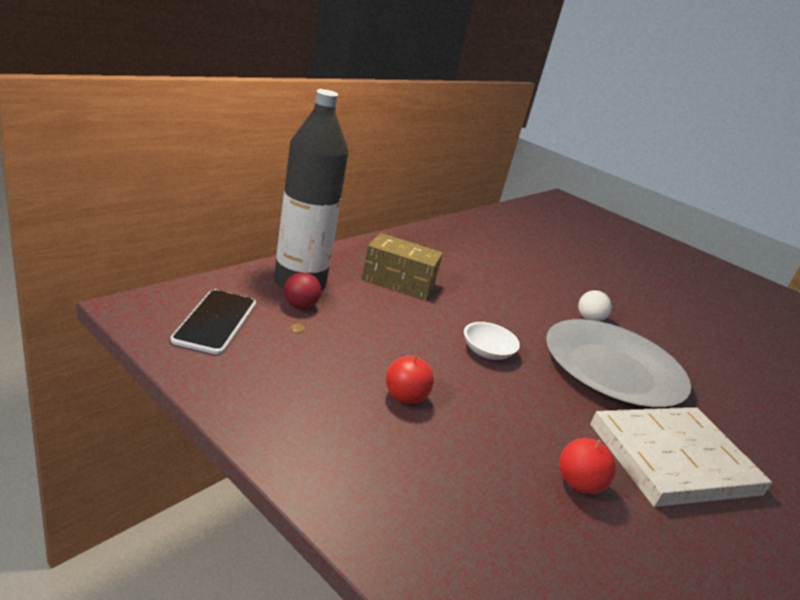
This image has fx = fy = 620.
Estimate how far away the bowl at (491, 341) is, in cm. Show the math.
Actual size ~ 8.3 cm
Edges: (465, 333), (516, 350)
Apparent size = sqrt((516 - 465)**2 + (350 - 333)**2) = 54 px
Distance = focal length * actual size / apparent size = 620 * 8.3 / 54 = 95.3 cm
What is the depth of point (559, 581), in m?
0.616
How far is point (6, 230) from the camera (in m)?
2.457
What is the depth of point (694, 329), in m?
1.185
